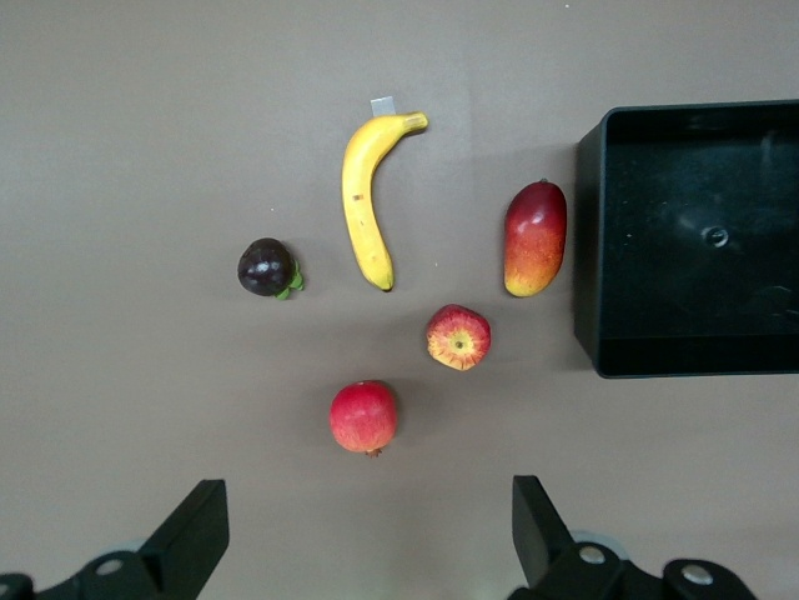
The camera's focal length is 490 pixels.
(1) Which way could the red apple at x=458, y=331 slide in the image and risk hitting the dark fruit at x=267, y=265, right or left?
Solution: left
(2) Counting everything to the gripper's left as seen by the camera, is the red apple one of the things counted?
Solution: no
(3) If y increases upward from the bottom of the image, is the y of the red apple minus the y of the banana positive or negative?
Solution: negative
